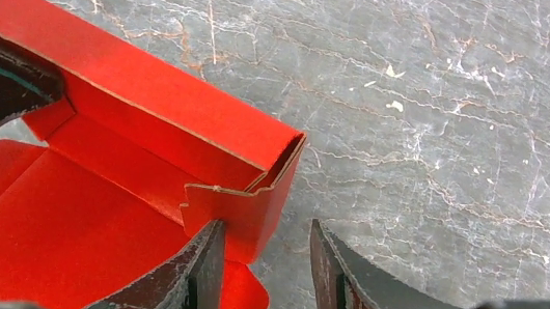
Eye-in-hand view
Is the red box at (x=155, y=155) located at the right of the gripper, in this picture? Nope
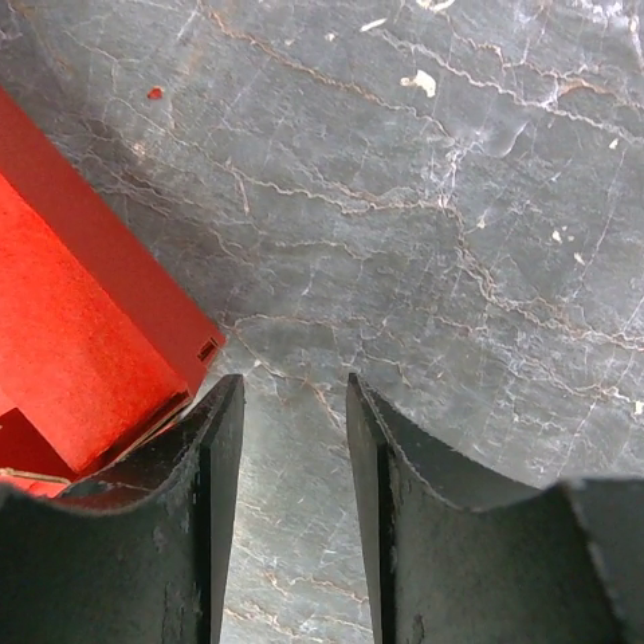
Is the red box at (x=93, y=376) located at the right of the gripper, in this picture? Nope
